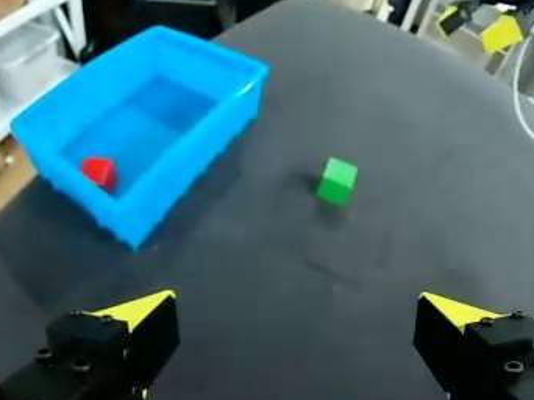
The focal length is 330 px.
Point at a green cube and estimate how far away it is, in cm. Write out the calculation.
Pixel: (339, 172)
Opposite edges: (330, 203), (344, 161)
Span in pixels = √((344 - 330)² + (203 - 161)²) = 44 px
True span ≈ 4.4 cm
Distance = focal length × true span / span in pixels = 330 × 4.4 / 44 = 33.0 cm
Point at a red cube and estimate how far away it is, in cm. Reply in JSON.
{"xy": [100, 169], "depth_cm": 25.5}
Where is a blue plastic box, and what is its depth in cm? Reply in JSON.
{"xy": [166, 99], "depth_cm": 37.8}
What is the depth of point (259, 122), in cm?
39.0
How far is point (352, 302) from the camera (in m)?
0.266
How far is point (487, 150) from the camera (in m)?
0.473
